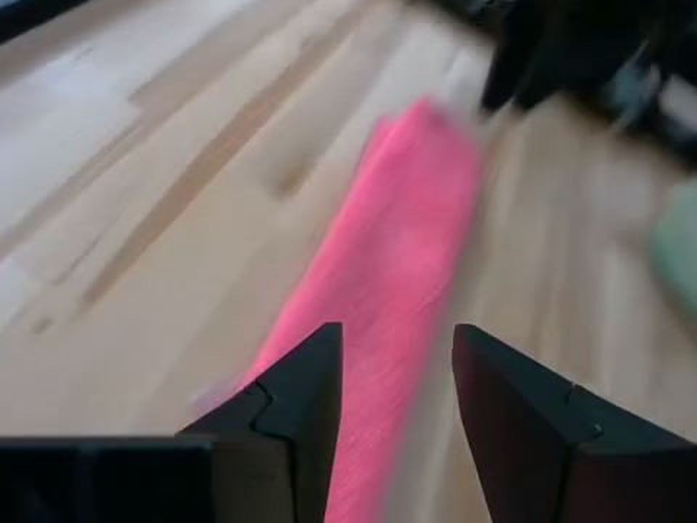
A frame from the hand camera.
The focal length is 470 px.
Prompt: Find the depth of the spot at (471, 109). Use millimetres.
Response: About 401 millimetres.

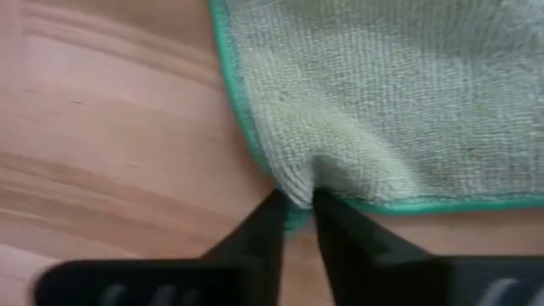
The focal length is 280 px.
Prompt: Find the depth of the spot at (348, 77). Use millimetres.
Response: About 97 millimetres.

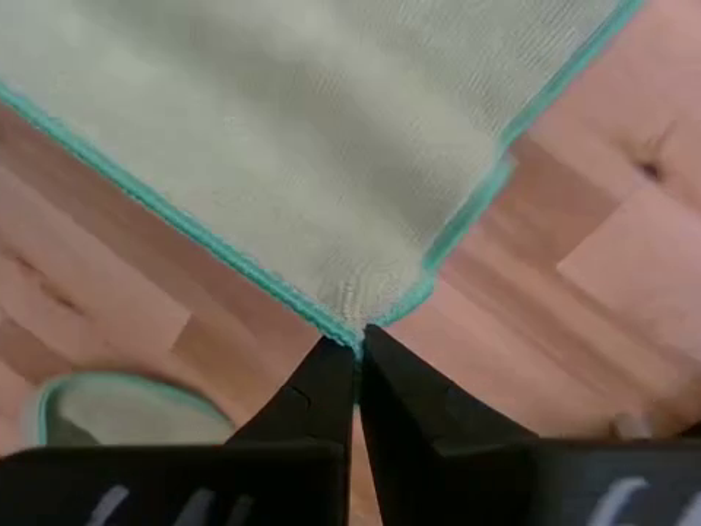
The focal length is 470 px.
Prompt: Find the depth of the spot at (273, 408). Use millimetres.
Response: About 67 millimetres.

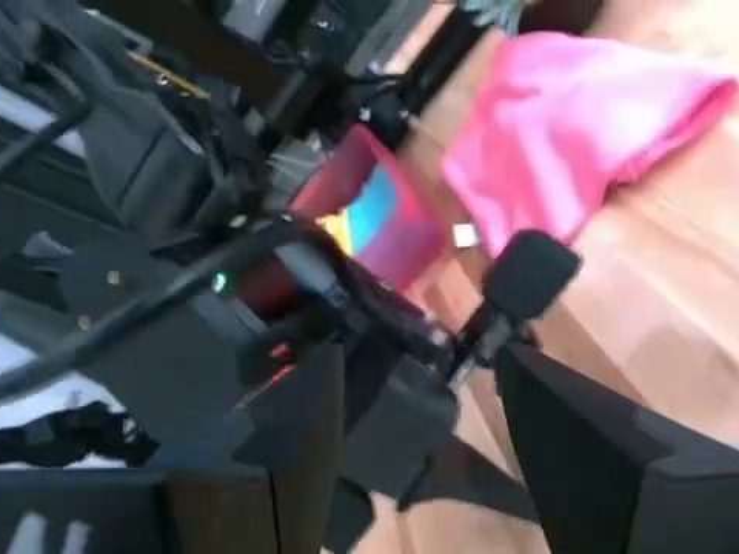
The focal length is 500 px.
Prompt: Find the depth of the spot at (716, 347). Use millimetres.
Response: About 239 millimetres.

